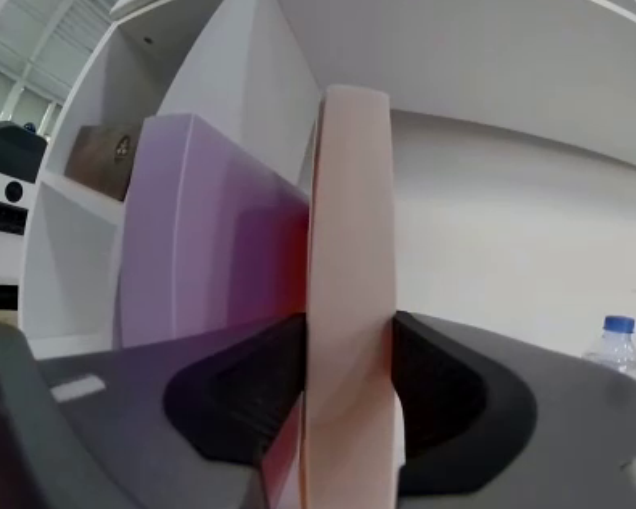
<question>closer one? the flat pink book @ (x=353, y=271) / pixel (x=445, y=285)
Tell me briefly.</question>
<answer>The flat pink book @ (x=353, y=271) sits closer.</answer>
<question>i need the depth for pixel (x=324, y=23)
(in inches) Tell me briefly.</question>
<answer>About 7.5 in from the camera.</answer>
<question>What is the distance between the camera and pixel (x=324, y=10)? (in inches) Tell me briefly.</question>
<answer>Estimated at 6.8 in.</answer>
